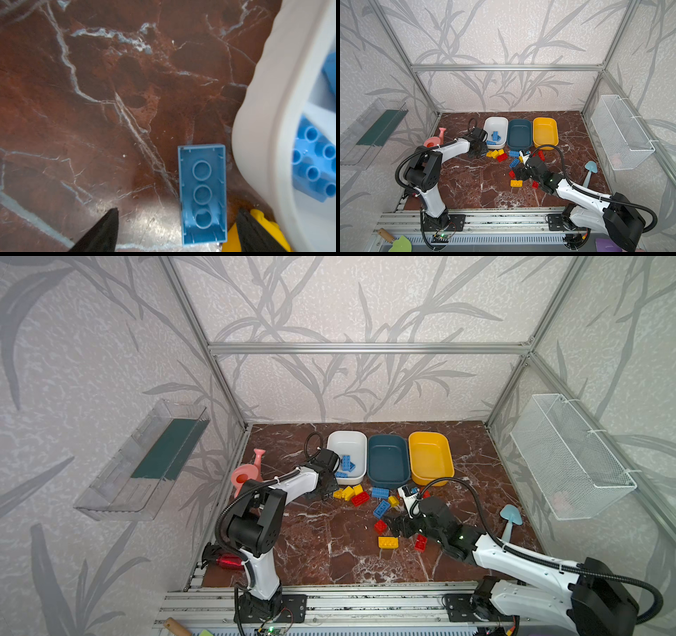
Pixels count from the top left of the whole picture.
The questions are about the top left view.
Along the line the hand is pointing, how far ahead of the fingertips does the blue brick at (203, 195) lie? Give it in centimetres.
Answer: approximately 1.1 cm
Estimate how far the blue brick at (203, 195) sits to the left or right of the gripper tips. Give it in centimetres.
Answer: right by 1.8 cm
